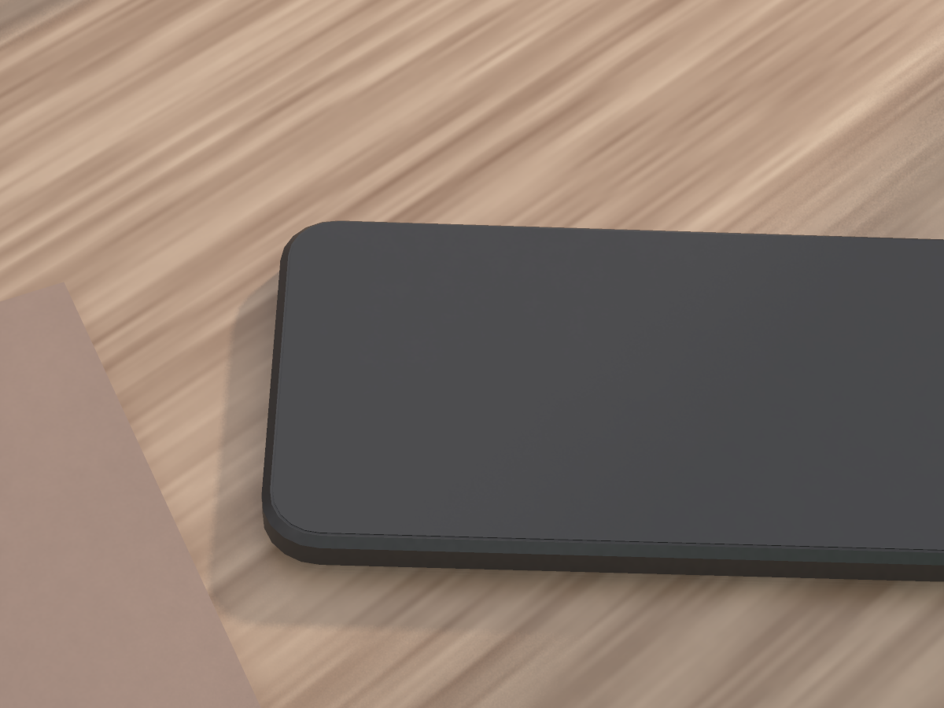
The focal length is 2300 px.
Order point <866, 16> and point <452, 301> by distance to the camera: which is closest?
point <452, 301>
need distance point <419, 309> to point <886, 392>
8.5cm
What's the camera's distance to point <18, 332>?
41.7cm
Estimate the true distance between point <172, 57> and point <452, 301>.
9.1cm
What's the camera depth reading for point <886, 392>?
40.9cm
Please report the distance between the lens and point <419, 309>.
41.7cm
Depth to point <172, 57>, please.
46.8cm
